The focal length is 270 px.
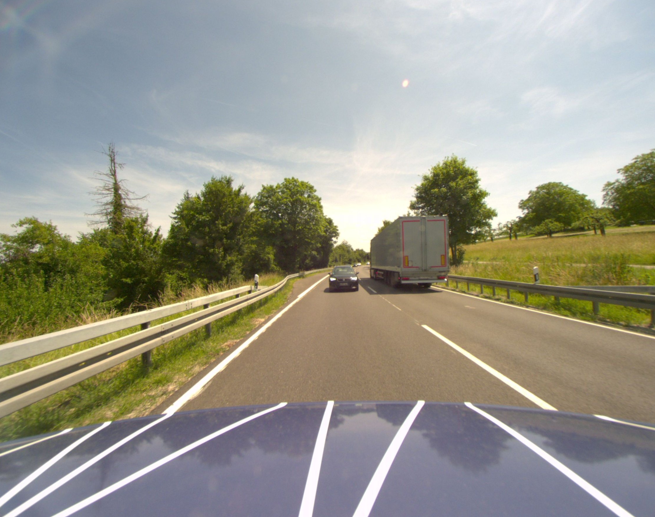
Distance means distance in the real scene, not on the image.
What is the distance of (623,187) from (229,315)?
63.1m

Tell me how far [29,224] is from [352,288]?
16317mm

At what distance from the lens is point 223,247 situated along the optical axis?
17495 millimetres

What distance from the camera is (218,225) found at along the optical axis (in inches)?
642

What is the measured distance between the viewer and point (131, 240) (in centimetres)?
1944

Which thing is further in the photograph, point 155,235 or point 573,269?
point 155,235

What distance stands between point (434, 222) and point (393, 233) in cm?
369

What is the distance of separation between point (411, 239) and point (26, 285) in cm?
1641

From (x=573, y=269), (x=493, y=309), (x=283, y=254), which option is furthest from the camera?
(x=283, y=254)

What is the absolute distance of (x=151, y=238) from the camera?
69.6 feet

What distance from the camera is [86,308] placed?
1175cm

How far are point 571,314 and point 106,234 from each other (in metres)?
29.5

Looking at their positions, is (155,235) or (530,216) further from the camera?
(530,216)

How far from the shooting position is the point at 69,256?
1317cm

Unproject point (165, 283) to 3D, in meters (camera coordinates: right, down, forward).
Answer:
(-13.12, 2.01, 21.72)

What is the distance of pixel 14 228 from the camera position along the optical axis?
38.2 feet

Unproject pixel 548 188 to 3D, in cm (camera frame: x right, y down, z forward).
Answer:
(4972, -1572, 6005)

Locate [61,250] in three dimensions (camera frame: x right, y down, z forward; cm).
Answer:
(-1234, -34, 1262)

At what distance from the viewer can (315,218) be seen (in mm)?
38374

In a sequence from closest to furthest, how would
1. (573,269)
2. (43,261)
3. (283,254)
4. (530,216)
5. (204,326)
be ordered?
(204,326) → (573,269) → (43,261) → (283,254) → (530,216)

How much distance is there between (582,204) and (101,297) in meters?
78.3

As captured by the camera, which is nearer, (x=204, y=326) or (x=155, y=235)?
(x=204, y=326)

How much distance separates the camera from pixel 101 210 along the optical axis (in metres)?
25.2
